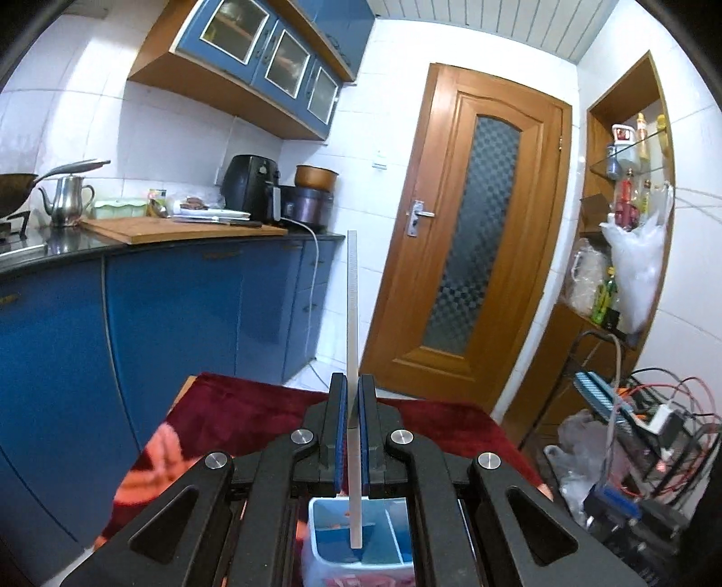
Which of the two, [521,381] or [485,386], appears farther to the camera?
[485,386]

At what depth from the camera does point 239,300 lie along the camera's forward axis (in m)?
0.84

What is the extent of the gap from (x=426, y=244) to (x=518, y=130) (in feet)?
2.75

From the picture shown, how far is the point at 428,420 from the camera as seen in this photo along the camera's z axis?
0.45 meters

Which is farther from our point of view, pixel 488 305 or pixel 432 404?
pixel 488 305

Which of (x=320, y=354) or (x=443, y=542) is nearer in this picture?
(x=443, y=542)

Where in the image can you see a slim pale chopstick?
[352,316]

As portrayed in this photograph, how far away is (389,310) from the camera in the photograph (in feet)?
4.67

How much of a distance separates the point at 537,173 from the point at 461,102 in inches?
20.80

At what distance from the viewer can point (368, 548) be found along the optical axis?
18.7 centimetres

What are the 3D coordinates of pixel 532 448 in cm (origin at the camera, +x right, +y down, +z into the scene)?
(43.4, 34.1, 52.0)

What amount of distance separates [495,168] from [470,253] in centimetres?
46.5

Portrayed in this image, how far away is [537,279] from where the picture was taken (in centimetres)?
121.7

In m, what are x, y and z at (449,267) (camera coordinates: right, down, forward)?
(0.465, -0.206, 1.318)

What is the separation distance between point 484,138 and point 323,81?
0.87m

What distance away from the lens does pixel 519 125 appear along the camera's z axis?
1026 millimetres

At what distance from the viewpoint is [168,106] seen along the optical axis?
0.67 m

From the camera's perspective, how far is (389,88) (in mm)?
1198
